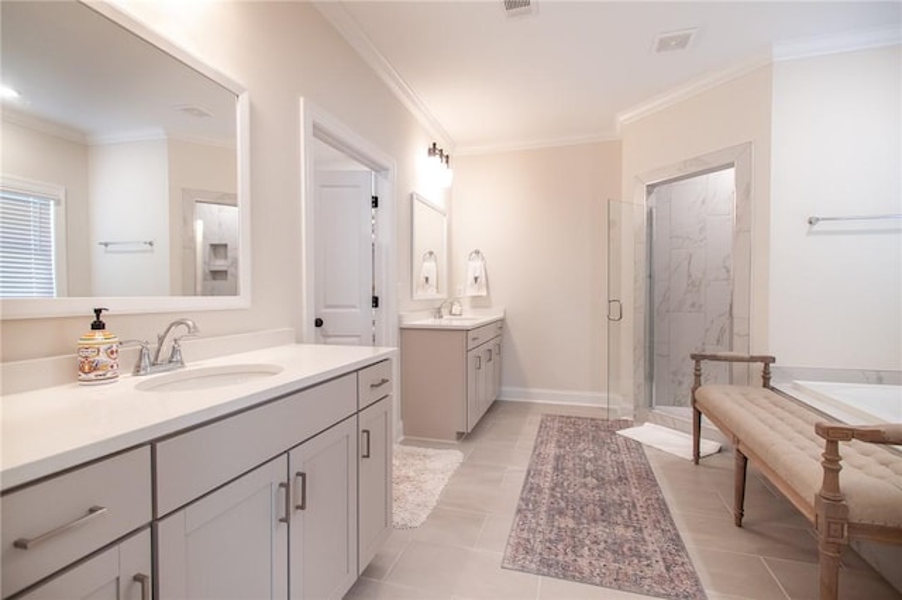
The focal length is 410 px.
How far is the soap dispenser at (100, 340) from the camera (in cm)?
109.3
